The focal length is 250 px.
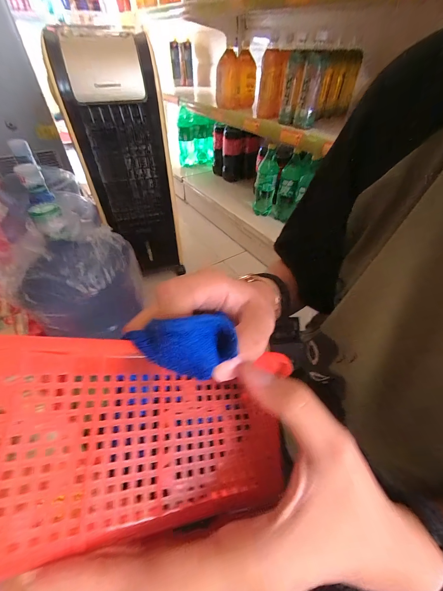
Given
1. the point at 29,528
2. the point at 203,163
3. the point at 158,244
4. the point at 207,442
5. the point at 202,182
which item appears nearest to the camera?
the point at 29,528

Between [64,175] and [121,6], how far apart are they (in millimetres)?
1388

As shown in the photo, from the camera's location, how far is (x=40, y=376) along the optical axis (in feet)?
0.332

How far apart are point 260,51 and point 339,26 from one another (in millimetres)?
1072

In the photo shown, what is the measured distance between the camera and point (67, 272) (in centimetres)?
49.7

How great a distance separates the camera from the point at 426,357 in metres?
0.190

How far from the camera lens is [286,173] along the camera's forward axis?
3.319 feet

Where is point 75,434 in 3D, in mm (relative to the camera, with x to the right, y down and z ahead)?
(-60, 57, 101)

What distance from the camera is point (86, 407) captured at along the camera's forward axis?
107 millimetres

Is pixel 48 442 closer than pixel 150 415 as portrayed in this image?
Yes

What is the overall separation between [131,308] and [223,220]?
0.832m

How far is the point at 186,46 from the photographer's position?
155.2 centimetres

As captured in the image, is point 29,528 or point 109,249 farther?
point 109,249

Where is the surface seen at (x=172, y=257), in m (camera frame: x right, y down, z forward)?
(-0.206, -0.159, 1.035)

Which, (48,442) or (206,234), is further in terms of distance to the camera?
(206,234)

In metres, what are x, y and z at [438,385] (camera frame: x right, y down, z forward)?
(0.166, 0.069, 0.189)

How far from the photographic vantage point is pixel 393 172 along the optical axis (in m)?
0.183

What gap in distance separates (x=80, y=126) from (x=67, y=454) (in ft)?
2.754

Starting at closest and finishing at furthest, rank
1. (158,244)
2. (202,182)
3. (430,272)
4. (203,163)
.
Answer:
1. (430,272)
2. (158,244)
3. (202,182)
4. (203,163)

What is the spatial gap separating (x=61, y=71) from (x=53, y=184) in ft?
1.325

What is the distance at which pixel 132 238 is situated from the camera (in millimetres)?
933

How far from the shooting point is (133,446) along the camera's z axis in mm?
110

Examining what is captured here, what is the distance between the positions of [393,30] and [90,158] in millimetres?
1079
